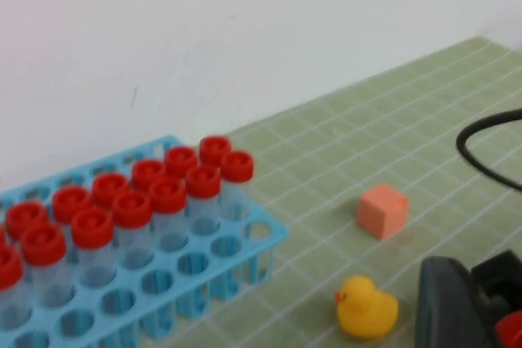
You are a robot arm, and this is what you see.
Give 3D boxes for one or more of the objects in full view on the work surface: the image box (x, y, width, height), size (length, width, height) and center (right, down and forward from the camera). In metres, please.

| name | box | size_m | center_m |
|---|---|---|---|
| yellow rubber duck | [335, 276, 63, 63] | [0.051, 0.030, 0.041] | [0.086, 0.115, 0.497] |

